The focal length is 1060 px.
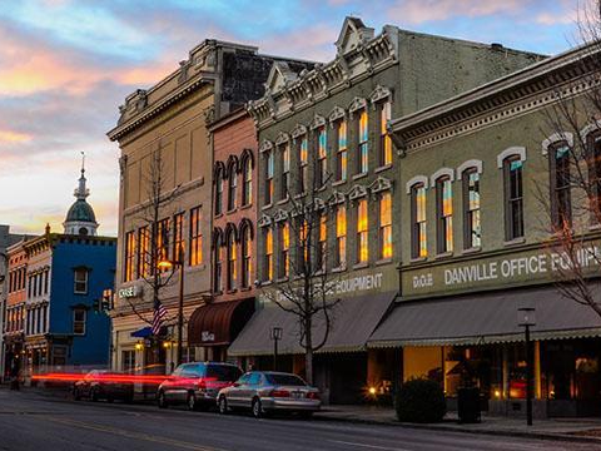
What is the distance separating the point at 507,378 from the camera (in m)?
30.1

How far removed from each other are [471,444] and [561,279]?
7954 mm

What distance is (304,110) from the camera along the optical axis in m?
42.8

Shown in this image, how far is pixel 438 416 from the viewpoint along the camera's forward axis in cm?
2710

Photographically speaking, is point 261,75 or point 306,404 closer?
point 306,404

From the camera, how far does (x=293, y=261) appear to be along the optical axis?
136ft

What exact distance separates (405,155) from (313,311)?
6.07 metres

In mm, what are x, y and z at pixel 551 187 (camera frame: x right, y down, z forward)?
(6839, -1041, 28673)

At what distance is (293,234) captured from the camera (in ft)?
137

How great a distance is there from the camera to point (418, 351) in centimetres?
3458

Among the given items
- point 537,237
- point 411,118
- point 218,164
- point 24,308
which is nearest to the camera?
point 537,237

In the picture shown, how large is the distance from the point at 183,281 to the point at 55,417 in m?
21.5

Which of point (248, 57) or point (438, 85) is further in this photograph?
point (248, 57)

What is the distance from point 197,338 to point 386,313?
1509 centimetres

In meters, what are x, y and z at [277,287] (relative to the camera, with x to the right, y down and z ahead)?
(-0.92, 2.47, 42.37)

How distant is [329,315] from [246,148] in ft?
37.5

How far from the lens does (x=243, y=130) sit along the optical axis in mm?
47866

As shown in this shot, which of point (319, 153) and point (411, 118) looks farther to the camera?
point (319, 153)

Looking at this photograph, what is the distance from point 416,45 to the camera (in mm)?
36696

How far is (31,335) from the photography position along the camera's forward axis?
77083 millimetres

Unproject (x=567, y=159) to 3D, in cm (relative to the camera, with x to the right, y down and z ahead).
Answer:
(703, -173, 2768)

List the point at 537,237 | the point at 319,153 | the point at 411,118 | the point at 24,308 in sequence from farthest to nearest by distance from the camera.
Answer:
the point at 24,308, the point at 319,153, the point at 411,118, the point at 537,237

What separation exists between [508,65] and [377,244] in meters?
8.31
